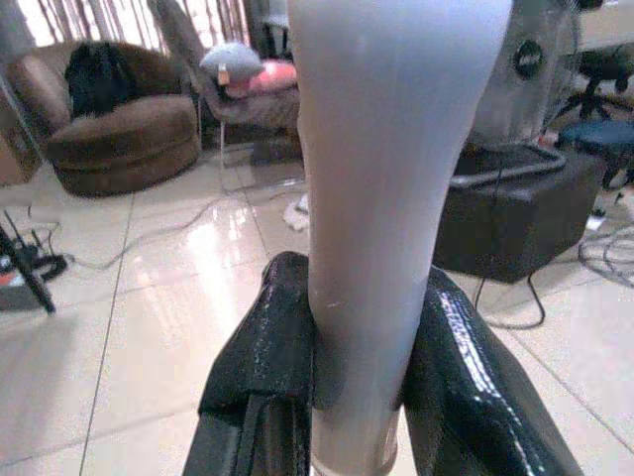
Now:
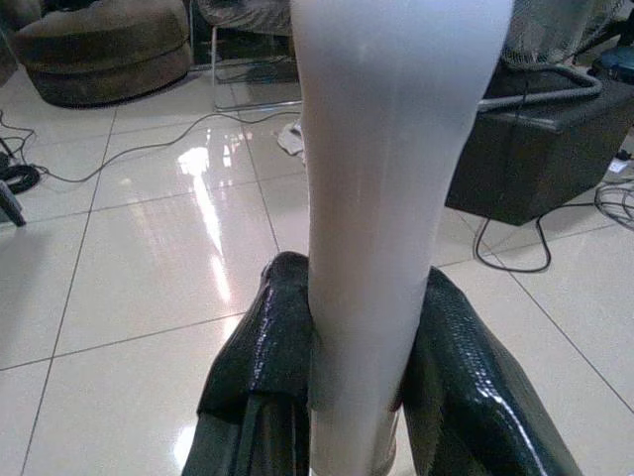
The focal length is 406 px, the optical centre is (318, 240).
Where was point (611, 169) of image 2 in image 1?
[589, 226]
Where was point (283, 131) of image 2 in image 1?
[288, 209]
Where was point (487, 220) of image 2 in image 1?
[482, 282]
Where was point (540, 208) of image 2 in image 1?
[529, 267]
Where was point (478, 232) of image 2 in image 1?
[475, 293]
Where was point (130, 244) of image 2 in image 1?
[153, 324]
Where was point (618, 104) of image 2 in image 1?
[583, 173]
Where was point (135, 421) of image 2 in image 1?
out of view
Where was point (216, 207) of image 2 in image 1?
[231, 284]
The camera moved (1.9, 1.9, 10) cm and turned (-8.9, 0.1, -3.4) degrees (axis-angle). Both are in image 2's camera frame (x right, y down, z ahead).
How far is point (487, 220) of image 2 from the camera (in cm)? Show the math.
Match in image 1: (482, 282)
Lens distortion: small
Corrected for the turn = (482, 282) rotated by (8.9, -0.1, 3.4) degrees = (479, 228)
Shift in x = 479 - 487 = -8 px, too small to triangulate
Estimated depth ≈ 108.9 cm
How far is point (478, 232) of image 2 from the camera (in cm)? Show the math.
Match in image 1: (475, 293)
Lens distortion: small
Corrected for the turn = (475, 293) rotated by (8.9, -0.1, 3.4) degrees = (471, 239)
Shift in x = 471 - 478 = -7 px, too small to triangulate
Estimated depth ≈ 105.8 cm
